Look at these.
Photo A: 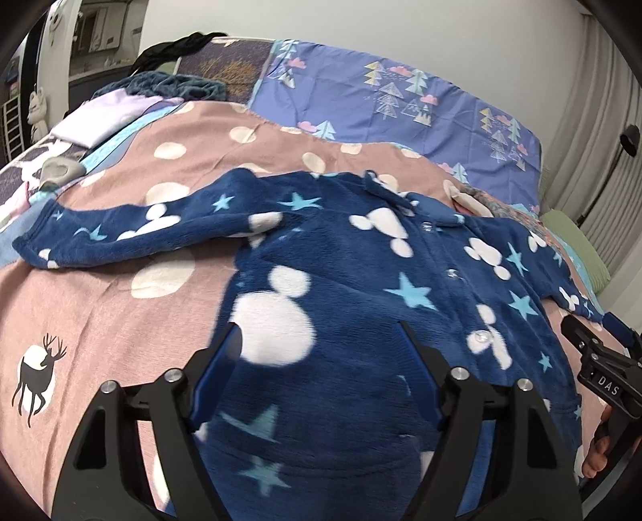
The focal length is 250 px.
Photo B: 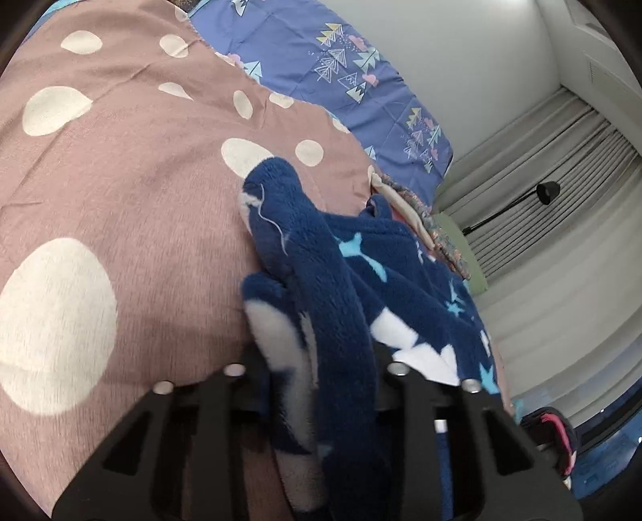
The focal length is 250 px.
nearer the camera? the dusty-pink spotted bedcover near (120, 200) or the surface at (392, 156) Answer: the dusty-pink spotted bedcover near (120, 200)
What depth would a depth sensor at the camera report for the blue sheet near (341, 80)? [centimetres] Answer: approximately 77.5cm
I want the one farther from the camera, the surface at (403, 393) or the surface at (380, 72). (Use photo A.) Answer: the surface at (380, 72)
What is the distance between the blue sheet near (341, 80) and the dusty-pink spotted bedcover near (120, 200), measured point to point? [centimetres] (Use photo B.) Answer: approximately 98.0cm
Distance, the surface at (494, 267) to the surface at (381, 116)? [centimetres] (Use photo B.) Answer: approximately 105.7cm
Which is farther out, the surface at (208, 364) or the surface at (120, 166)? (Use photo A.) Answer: the surface at (120, 166)
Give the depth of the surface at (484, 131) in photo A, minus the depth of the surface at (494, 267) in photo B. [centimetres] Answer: -34.4cm
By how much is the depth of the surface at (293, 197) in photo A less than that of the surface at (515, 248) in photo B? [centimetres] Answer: 82.0cm
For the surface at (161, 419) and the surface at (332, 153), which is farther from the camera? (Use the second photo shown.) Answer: the surface at (332, 153)
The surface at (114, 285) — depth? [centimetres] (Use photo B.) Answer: approximately 7.2cm
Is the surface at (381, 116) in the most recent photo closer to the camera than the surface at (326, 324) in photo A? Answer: nope
